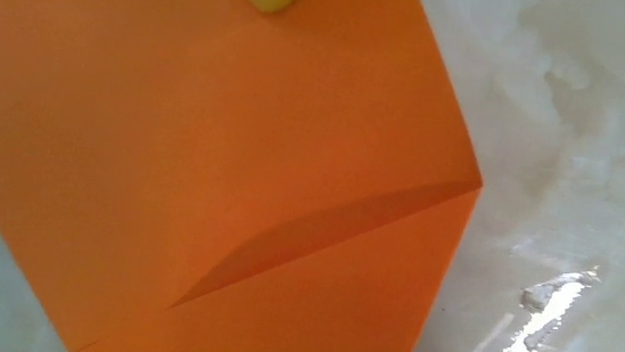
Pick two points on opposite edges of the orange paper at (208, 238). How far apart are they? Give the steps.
True span ≈ 11.0 cm
Opposite edges: (6, 238), (459, 238)
Span in the image = 459 − 6 = 453 px
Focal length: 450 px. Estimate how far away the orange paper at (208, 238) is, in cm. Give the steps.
Distance = focal length × true span / span in the image = 450 × 11.0 / 453 = 10.9 cm
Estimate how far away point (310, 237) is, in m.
0.109
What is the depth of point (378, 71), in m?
0.115
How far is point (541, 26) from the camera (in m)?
0.122
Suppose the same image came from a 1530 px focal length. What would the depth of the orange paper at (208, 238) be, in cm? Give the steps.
Distance = focal length × true span / span in the image = 1530 × 11.0 / 453 = 37.2 cm
